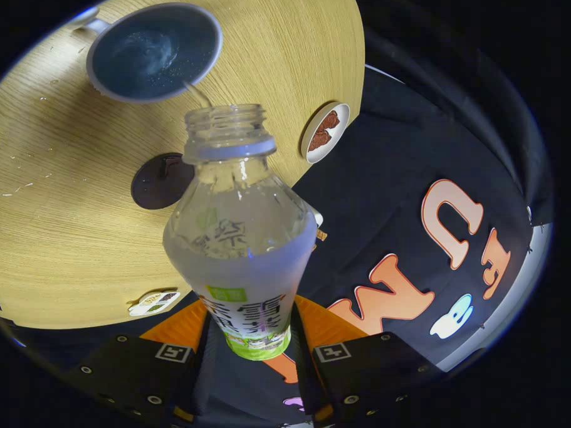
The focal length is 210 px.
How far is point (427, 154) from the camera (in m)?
0.532
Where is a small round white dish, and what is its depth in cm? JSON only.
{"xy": [343, 112], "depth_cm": 40.9}
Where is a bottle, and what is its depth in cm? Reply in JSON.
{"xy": [240, 231], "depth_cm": 6.8}
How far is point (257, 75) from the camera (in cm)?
23.7
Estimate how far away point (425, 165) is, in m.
0.528
